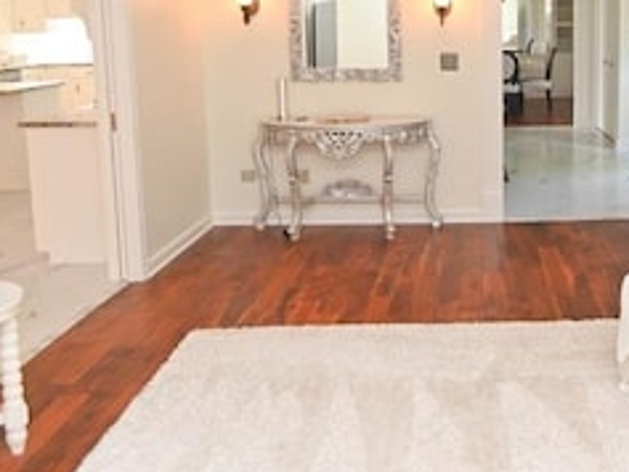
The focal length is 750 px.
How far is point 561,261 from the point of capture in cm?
455

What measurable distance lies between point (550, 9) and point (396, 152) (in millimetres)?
7707

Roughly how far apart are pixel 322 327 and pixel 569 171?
4.05 meters

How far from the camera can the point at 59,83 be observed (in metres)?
7.21

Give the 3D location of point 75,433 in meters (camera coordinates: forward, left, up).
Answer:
(3.18, 0.81, -0.69)

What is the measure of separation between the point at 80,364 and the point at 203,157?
7.48ft

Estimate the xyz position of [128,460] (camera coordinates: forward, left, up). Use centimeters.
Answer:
(292, 58, -73)

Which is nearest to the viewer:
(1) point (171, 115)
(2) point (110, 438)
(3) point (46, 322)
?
(2) point (110, 438)

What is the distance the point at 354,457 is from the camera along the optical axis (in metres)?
2.75

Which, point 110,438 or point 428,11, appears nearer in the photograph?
point 110,438

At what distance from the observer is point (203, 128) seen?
5.73 metres

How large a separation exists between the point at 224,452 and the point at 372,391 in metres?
0.62

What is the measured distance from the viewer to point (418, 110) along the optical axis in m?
5.47

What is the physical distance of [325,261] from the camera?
195 inches

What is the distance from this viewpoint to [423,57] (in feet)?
17.6

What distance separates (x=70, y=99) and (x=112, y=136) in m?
3.20

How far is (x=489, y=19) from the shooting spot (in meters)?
5.16

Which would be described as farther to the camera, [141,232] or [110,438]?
[141,232]

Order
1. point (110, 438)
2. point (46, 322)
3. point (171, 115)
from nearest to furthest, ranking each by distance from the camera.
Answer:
point (110, 438) → point (46, 322) → point (171, 115)

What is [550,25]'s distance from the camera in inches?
472

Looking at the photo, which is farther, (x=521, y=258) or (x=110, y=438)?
(x=521, y=258)

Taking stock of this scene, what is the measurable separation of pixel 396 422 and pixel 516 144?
630 centimetres

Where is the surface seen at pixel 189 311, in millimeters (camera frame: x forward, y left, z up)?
(4278, 593, -362)
